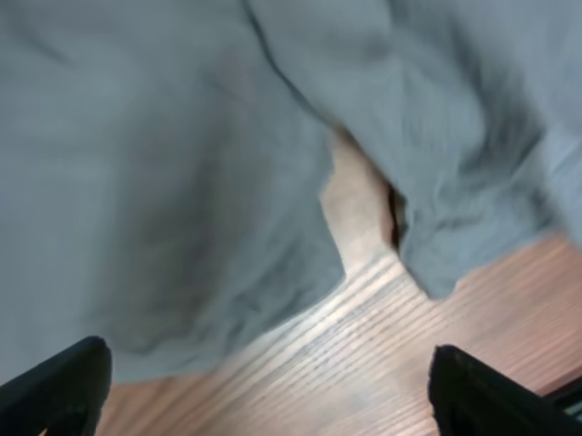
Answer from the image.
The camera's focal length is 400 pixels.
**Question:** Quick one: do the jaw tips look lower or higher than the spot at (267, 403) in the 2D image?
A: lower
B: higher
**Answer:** B: higher

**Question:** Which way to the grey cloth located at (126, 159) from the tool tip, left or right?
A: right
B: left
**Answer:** B: left

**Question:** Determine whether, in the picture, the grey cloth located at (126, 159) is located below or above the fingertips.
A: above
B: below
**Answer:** A: above

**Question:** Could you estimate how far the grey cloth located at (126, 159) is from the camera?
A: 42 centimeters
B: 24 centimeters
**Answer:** B: 24 centimeters

